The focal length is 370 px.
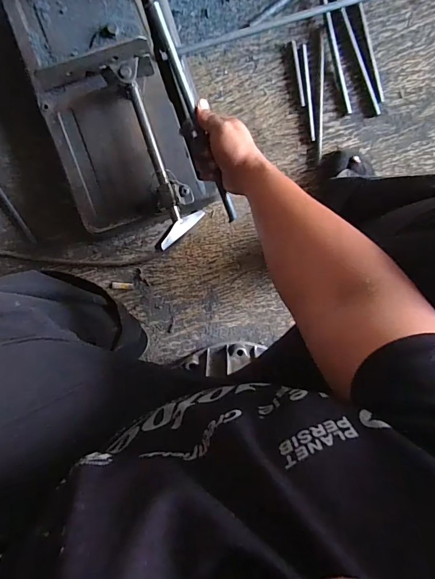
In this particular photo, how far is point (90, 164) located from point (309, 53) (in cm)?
43.2

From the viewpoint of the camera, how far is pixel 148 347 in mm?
737

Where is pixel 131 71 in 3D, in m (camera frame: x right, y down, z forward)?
(-0.128, -0.325, 0.544)

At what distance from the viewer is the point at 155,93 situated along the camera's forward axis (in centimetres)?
59.8

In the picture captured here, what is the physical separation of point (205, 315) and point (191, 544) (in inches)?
22.41

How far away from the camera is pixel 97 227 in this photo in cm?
64.1

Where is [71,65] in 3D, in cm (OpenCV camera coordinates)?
(-22.6, -34.7, 56.4)

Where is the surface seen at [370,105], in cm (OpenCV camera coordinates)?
(27.8, -33.4, 66.2)

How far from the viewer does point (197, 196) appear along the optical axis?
622mm

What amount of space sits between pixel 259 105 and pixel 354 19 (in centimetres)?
21.2

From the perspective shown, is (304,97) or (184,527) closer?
(184,527)

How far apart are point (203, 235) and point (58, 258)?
0.28 meters

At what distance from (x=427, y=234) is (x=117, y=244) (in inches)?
20.82

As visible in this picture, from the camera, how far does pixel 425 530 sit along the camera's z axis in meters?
0.14

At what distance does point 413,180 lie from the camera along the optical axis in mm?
428

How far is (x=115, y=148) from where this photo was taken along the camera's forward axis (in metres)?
0.62

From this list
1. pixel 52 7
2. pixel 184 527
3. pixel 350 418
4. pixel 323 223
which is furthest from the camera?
pixel 52 7

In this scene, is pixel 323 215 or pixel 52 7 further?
pixel 52 7

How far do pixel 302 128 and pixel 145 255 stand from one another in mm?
378

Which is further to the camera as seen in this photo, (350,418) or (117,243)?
(117,243)

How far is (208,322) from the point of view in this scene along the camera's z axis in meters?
0.73

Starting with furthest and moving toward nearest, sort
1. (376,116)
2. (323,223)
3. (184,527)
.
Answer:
(376,116)
(323,223)
(184,527)

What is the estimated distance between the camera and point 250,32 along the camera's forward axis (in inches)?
25.61
